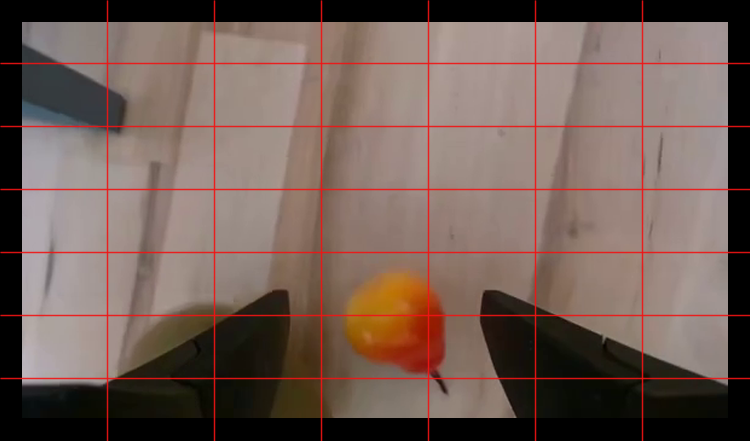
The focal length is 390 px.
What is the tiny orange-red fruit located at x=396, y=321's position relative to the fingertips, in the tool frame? 0.2 cm to the right, 0.4 cm down, 0.0 cm back
